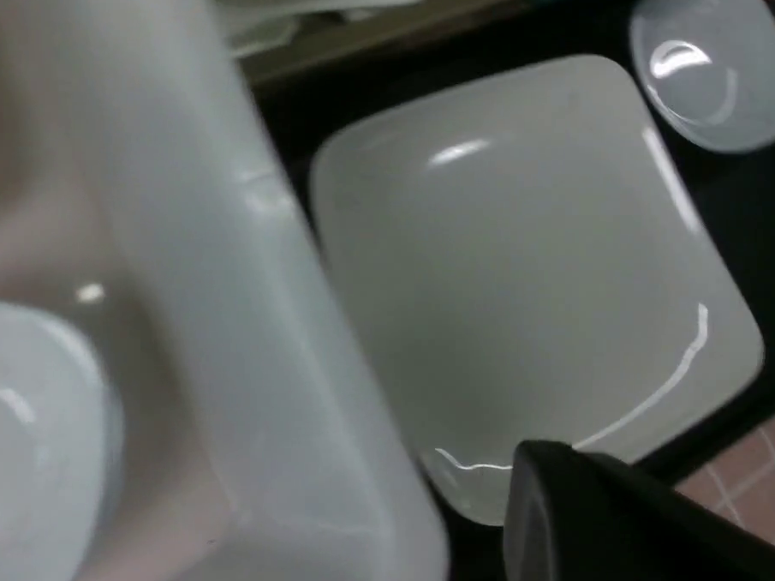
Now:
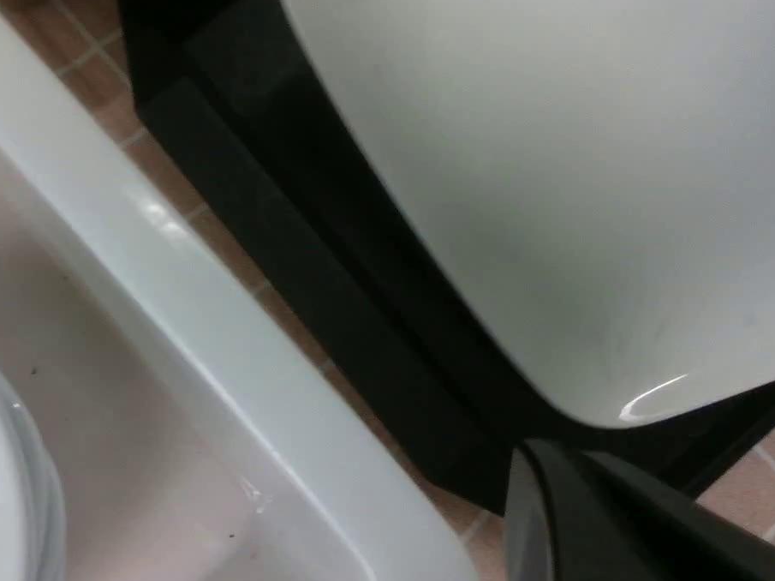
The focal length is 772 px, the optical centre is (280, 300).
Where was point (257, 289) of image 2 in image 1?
hidden
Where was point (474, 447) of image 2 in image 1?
hidden
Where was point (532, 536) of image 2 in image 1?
on the gripper
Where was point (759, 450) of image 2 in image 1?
hidden
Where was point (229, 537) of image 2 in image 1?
[215, 541]
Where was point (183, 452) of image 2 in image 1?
[198, 467]
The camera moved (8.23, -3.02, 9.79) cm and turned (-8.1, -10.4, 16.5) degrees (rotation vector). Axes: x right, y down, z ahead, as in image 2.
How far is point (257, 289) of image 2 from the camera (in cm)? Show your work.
Same point in image 1: hidden, so can't triangulate
Depth: about 30.0 cm
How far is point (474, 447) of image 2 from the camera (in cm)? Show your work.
Same point in image 1: hidden, so can't triangulate
Depth: about 27.0 cm
